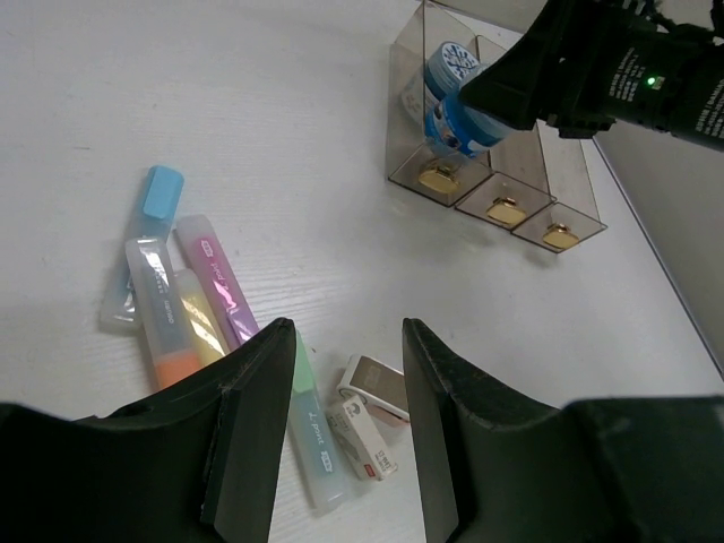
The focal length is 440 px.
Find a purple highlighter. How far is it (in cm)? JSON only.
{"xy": [199, 242], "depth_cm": 29.8}
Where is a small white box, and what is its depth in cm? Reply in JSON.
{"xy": [353, 427], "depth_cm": 28.1}
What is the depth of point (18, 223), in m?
0.260
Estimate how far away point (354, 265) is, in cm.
37.0
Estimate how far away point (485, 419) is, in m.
0.063
